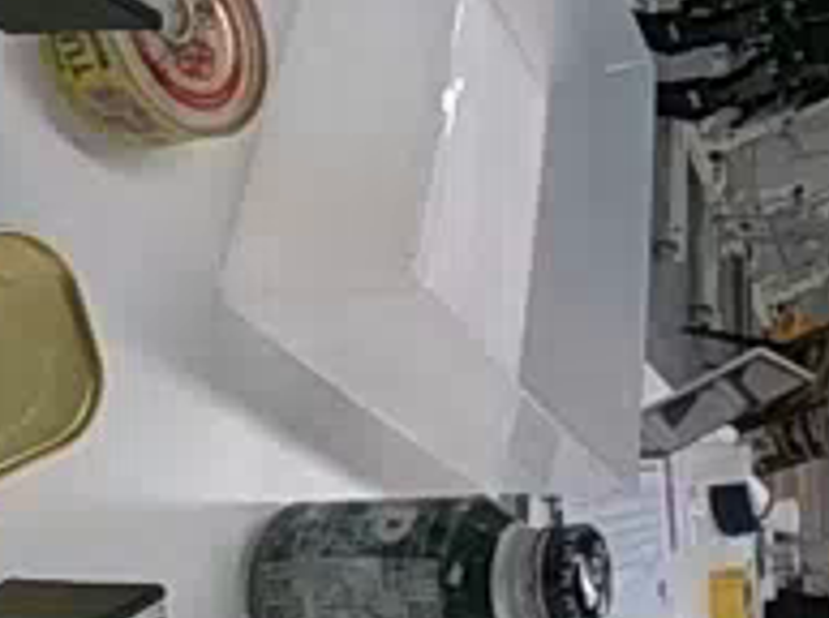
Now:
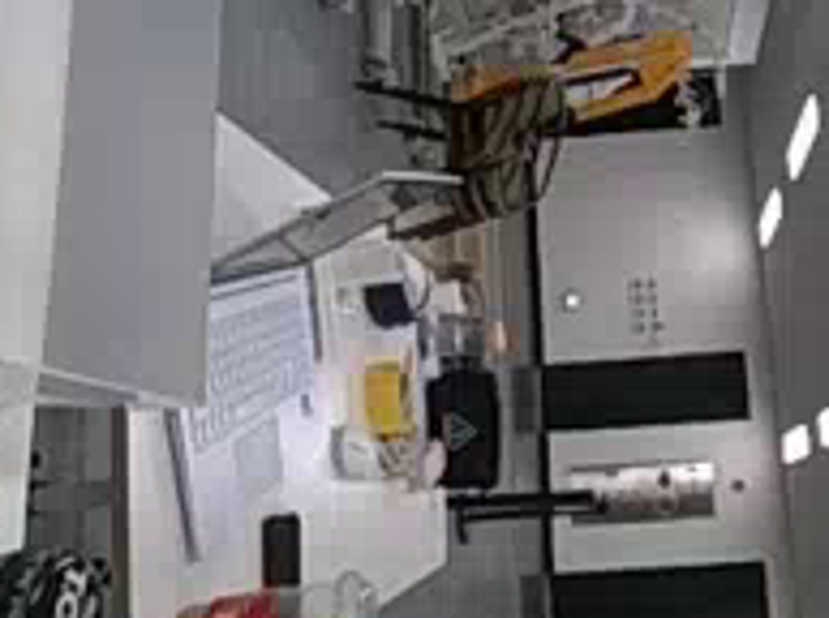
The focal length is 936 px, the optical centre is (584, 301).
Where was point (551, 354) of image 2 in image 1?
out of view
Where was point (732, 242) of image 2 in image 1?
out of view
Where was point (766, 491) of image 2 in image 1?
out of view
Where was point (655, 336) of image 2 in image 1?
out of view
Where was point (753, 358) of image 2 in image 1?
out of view
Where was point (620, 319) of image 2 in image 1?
out of view
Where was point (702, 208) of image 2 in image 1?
out of view
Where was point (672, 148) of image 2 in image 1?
out of view
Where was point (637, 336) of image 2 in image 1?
out of view
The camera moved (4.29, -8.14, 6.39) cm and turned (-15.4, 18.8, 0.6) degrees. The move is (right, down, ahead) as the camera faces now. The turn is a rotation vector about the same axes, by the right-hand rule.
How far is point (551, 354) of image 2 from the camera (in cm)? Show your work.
Same point in image 1: out of view, so can't triangulate
Depth ≈ 845.7 cm
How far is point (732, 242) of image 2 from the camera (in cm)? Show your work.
Same point in image 1: out of view, so can't triangulate
Depth ≈ 867.7 cm
